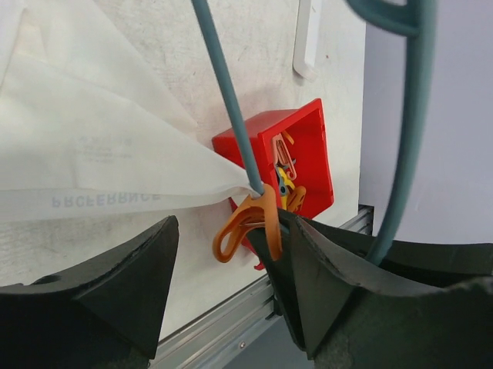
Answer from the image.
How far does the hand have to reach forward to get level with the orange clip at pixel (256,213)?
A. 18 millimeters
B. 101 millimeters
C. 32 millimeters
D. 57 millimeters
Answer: A.
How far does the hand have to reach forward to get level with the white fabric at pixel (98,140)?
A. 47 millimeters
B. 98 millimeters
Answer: B.
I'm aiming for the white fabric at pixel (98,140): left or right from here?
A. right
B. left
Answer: B.
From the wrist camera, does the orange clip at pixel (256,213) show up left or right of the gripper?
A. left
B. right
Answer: B.
